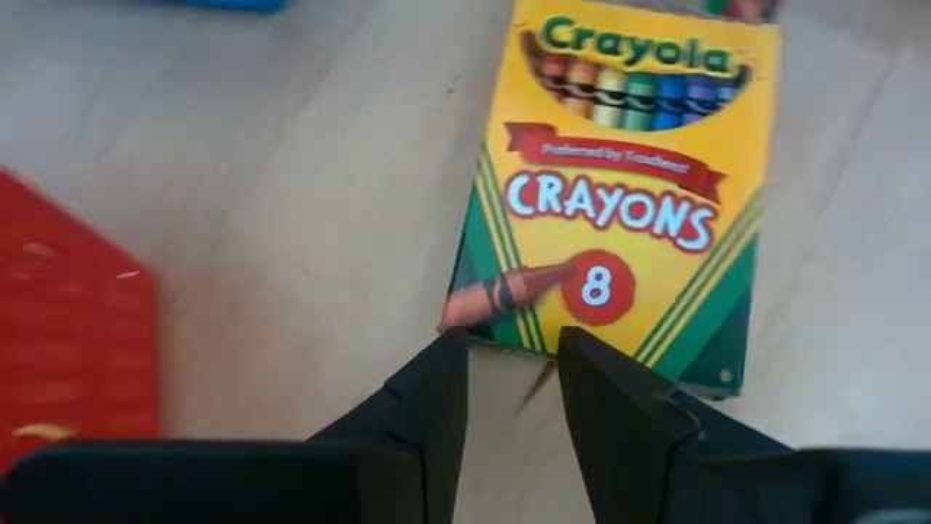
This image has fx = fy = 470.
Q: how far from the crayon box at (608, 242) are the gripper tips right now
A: 34mm
